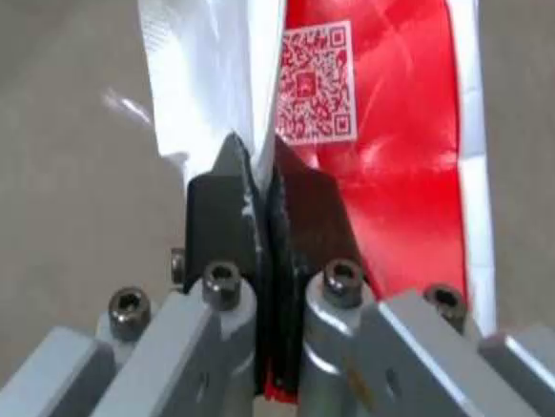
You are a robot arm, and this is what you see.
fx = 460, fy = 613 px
Of the two, the QR code at pixel 316,82 and the surface at 92,92, the farther is the surface at 92,92.
Of the two, the surface at 519,46 and the surface at 64,188, the farther is the surface at 519,46.
Of the two, the surface at 112,67 and the surface at 11,172, the farther is the surface at 112,67.
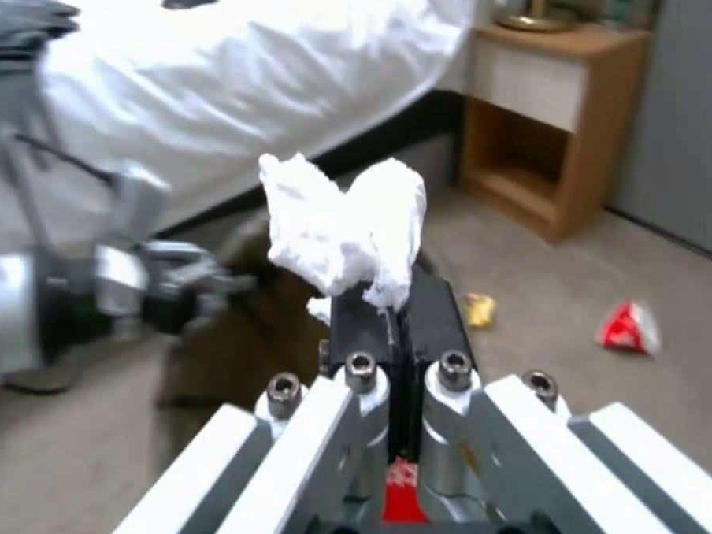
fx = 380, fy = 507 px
Of the two, the white tissue at pixel 348,226 and the surface at 220,365, the farther is the surface at 220,365.
Of the two, the surface at 658,62 and the surface at 91,53, the farther is the surface at 658,62.
Of the two, the surface at 458,189 and the surface at 683,413, the farther is the surface at 458,189.
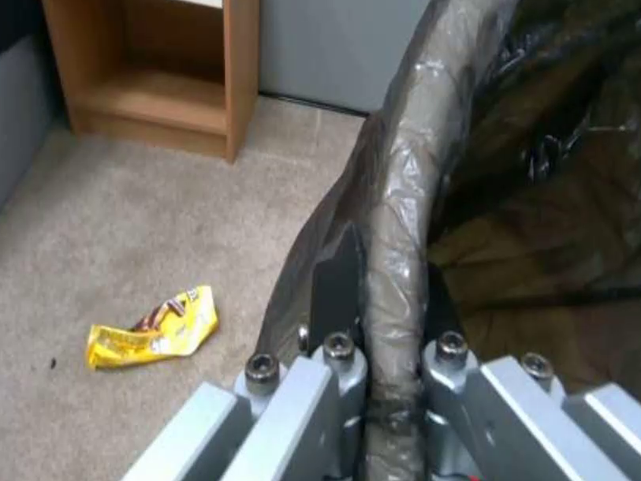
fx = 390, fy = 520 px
Of the two, the yellow wrapper at pixel 155,332 and the surface at 164,268, the farther is the surface at 164,268.
Of the two, the surface at 30,404 and the surface at 231,114, the farther is the surface at 231,114.
Of the two, the surface at 106,307 and the surface at 42,215, the farther is the surface at 42,215.
